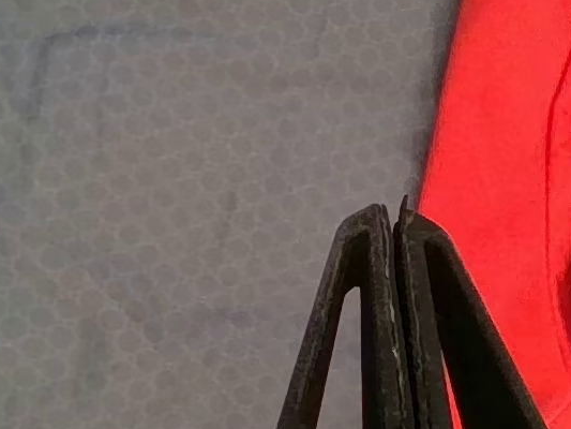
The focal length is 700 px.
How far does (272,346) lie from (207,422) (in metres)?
0.03

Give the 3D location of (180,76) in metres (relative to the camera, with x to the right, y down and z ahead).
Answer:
(-0.031, -0.041, 0.213)

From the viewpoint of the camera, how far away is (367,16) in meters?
0.23

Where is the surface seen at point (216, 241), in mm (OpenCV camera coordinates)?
(-21, 8, 215)

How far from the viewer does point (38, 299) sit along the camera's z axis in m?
0.20

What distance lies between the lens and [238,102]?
217 mm

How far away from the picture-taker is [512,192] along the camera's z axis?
0.742ft

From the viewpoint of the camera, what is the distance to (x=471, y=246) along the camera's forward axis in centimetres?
22.4

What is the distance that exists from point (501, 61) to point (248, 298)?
112mm

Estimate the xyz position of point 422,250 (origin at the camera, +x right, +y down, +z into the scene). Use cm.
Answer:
(2.2, 0.6, 10.9)

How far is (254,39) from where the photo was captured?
21.8 centimetres

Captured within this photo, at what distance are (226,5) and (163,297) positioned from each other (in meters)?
0.09

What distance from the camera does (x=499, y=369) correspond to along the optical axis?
0.300 ft

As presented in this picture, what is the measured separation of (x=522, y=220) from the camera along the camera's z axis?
22.5 centimetres

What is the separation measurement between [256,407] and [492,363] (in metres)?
0.14

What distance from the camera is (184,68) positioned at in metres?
0.21

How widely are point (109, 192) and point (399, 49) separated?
10.2 cm
